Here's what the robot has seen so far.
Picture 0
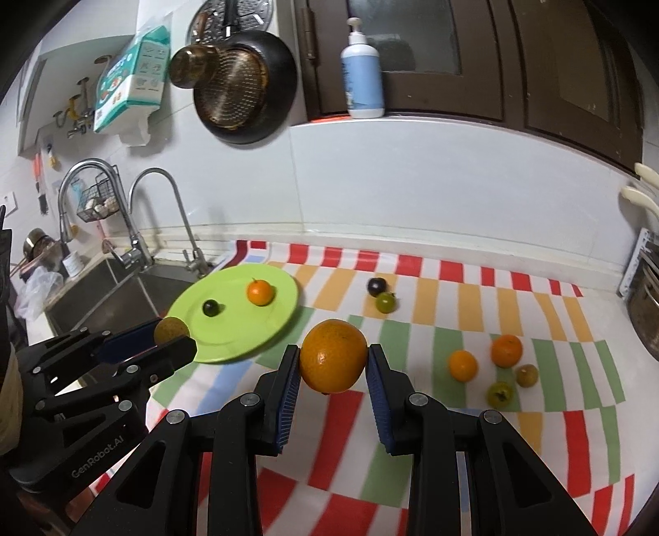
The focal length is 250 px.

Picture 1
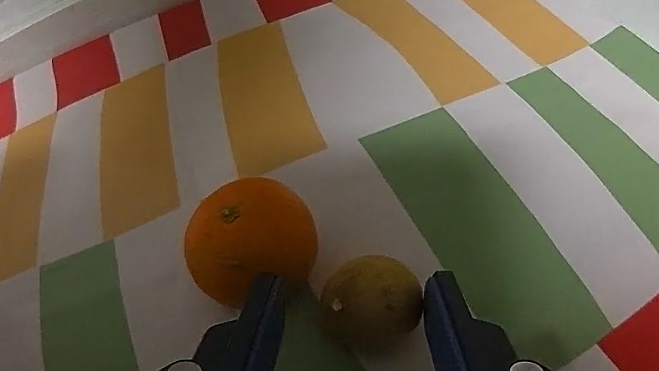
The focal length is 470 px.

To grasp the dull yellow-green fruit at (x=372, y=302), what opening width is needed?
around 2.9 cm
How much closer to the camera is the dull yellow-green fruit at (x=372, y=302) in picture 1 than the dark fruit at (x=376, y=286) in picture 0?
24.6 cm
